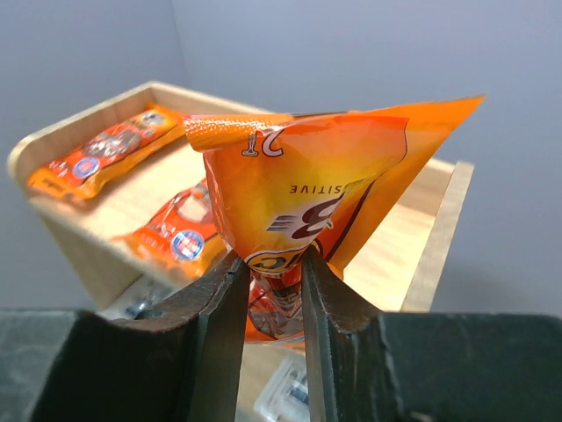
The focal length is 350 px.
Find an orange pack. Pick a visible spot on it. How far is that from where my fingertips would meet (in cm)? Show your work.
Where the fingertips would meet: pixel (275, 252), depth ≈ 14.9 cm
Orange pack: pixel (76, 176), depth ≈ 34.4 cm
Forward = object depth - fingertip depth = 34.4 - 14.9 = 19.5 cm
Right of the fingertips ≈ -20.6 cm
Down from the fingertips ≈ -5.1 cm
Straight-line distance = sqrt(forward^2 + right^2 + down^2) = sqrt(19.5^2 + (-20.6)^2 + (-5.1)^2) = 28.8 cm
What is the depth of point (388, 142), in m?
0.094
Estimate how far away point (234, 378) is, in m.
0.102
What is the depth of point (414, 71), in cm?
42.2
